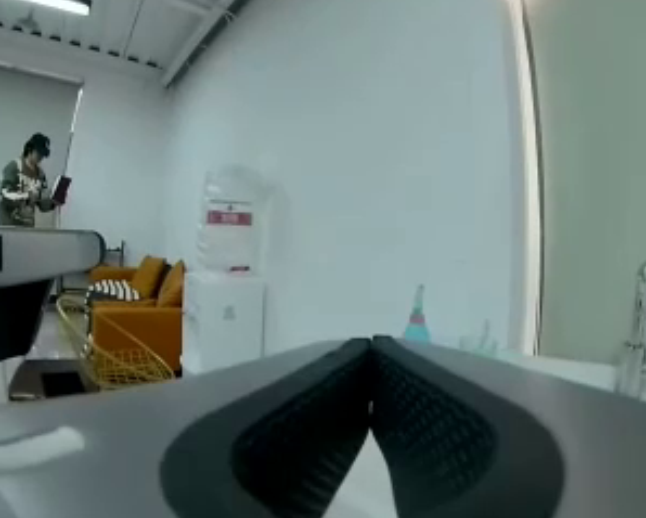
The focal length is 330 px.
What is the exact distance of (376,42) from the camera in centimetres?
95.0

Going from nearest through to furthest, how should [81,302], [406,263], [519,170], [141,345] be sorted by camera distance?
[519,170] < [406,263] < [141,345] < [81,302]

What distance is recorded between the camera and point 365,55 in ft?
3.255

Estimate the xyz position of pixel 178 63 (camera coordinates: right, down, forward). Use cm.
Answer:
(-156.3, -191.4, 290.4)

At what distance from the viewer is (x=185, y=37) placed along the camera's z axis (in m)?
2.728

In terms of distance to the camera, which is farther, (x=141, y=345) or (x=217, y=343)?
(x=141, y=345)

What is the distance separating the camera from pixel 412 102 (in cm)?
84.6

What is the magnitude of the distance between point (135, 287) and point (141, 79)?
8.066ft

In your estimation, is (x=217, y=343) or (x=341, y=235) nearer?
(x=341, y=235)

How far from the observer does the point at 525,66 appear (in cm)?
68.5

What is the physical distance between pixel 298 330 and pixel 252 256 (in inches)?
15.88

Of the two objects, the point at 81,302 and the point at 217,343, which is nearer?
the point at 217,343

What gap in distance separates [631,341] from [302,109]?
133.1cm

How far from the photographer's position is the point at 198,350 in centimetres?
139.0

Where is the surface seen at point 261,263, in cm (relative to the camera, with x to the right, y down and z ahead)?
(-27.9, 2.3, 151.9)

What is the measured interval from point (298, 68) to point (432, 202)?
3.232 feet

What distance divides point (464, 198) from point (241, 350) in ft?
3.723

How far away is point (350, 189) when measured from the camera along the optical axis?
1.065 m

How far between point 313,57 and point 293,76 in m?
0.153

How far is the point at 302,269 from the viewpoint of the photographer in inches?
50.46

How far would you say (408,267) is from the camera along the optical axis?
0.882 meters

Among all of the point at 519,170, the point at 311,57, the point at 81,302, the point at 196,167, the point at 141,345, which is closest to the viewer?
the point at 519,170

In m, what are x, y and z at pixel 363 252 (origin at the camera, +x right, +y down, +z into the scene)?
(0.123, -0.018, 1.023)
